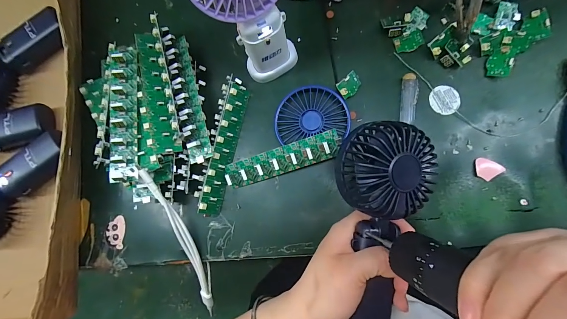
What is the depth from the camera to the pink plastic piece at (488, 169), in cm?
29.2
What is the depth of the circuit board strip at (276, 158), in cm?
31.3
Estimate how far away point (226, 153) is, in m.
0.32
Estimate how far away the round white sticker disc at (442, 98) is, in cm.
30.8
